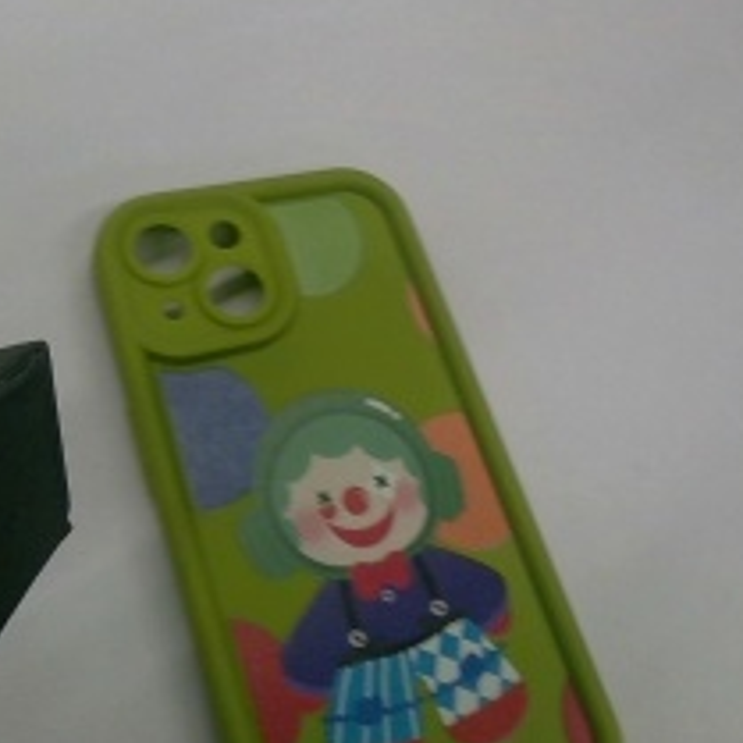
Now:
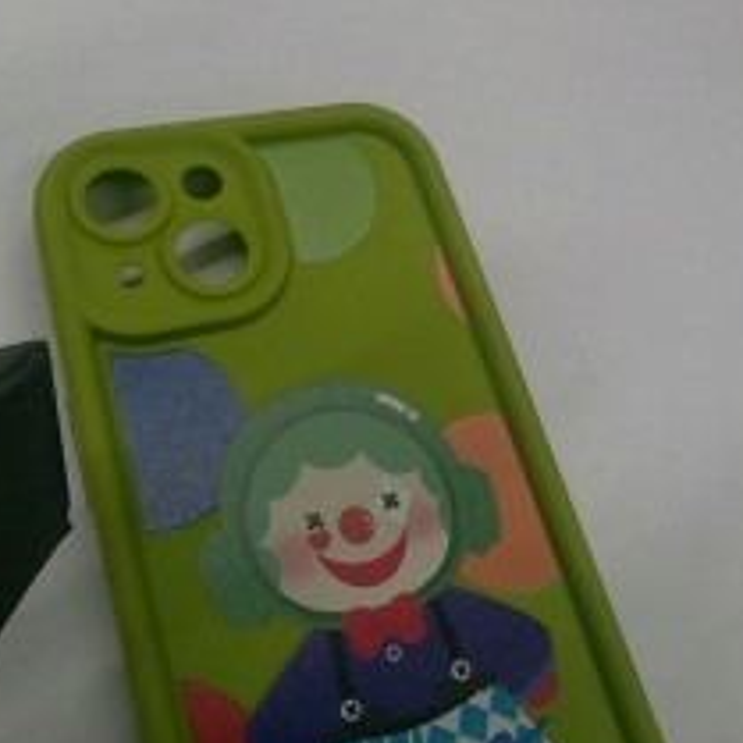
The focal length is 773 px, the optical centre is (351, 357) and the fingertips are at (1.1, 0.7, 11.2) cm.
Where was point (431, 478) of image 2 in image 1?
[411, 463]
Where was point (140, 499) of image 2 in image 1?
[191, 484]
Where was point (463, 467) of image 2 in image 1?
[435, 454]
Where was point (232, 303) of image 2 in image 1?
[254, 331]
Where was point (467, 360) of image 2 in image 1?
[436, 372]
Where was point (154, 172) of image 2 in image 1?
[187, 227]
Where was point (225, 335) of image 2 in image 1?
[249, 356]
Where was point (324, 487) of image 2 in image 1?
[330, 472]
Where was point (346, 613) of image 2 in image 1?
[351, 566]
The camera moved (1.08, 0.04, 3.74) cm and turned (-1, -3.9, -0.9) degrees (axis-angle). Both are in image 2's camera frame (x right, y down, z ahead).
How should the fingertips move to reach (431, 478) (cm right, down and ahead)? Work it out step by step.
Same point in image 1: (411, 463)
Lens distortion: small
With the camera's turn undone = (411, 463) rotated by (1, 3.9, 0.9) degrees = (463, 451)
Parallax in x = 463 - 431 = 32 px
Pixels from centre = 463 - 351 = 112 px
Depth = (focal length * move right - pixels from centre * move ahead) / parallax = (773 * 1.08 - 112 * 3.74) / 32 = (834.84 - 418.88) / 32 = 415.96 / 32 = 13.0 cm
Right of the camera = (x - centre x) * depth / focal length = (431 - 351) * 13.0 / 773 = 1.3 cm
Down from the camera = (y - centre y) * depth / focal length = (478 - 357) * 13.0 / 773 = 2.0 cm
Offset = (right, down, depth) - fingertips = (1.3, 2.0, 13.0) - (1.1, 0.7, 11.2) = (0.2, 1.3, 1.8) cm
Between the fingers? no
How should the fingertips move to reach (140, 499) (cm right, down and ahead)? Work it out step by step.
Same point in image 1: (191, 484)
Lens distortion: small
With the camera's turn undone = (191, 484) rotated by (1, 3.9, 0.9) degrees = (244, 467)
Parallax in x = 244 - 140 = 104 px
Pixels from centre = 244 - 351 = -107 px
Depth = (focal length * move right - pixels from centre * move ahead) / parallax = (773 * 1.08 - (-107) * 3.74) / 104 = (834.84 - (-400.18)) / 104 = 1235.02 / 104 = 11.9 cm
Right of the camera = (x - centre x) * depth / focal length = (140 - 351) * 11.9 / 773 = -3.2 cm
Down from the camera = (y - centre y) * depth / focal length = (499 - 357) * 11.9 / 773 = 2.2 cm
Offset = (right, down, depth) - fingertips = (-3.2, 2.2, 11.9) - (1.1, 0.7, 11.2) = (-4.3, 1.5, 0.7) cm
Between the fingers? maybe
